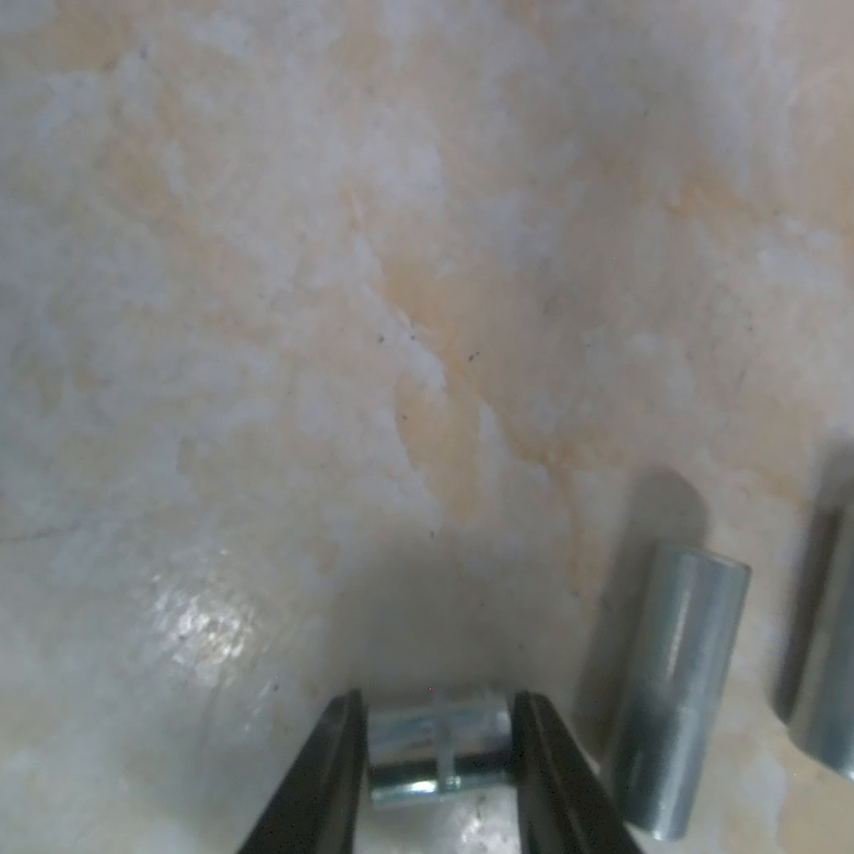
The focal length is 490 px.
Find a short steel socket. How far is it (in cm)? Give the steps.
Pixel: (436, 753)
Edge pixels: (367, 756), (511, 737)
Apparent span = √((511 − 367)² + (756 − 737)²) = 145 px
Actual span ≈ 2.6 cm
Depth = focal length × actual span / apparent span = 490 × 2.6 / 145 = 8.8 cm
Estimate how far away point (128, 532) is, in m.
0.09
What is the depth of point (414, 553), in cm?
9.8
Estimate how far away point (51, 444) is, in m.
0.09
